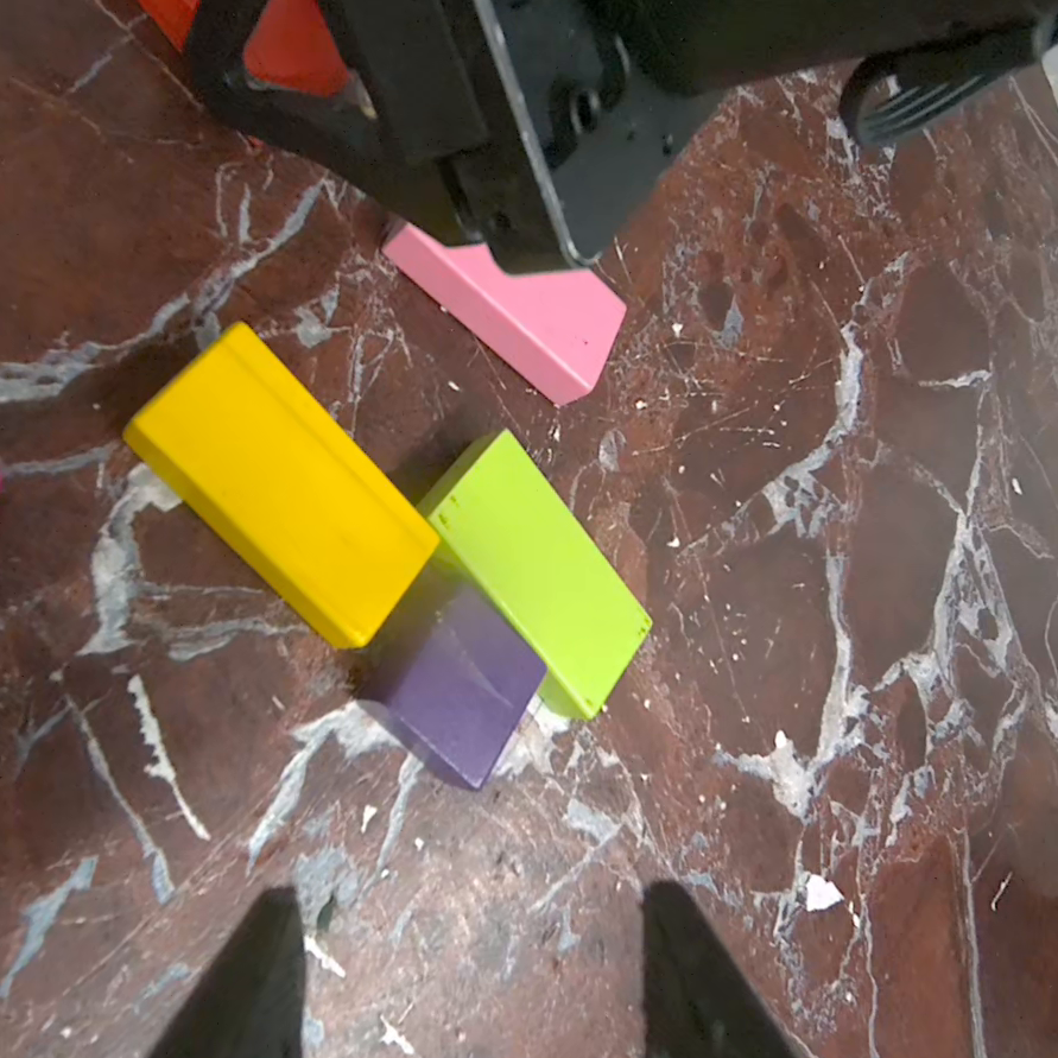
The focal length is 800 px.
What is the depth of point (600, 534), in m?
0.214
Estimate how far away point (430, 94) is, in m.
0.102
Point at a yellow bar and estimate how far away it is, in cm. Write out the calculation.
Location: (230, 435)
Edges: (178, 376), (400, 598)
Span in pixels = √((400 - 178)² + (598 - 376)²) = 314 px
Physical span ≈ 5.9 cm
Distance = focal length · physical span / span in pixels = 800 · 5.9 / 314 = 15.0 cm
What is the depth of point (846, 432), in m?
0.281
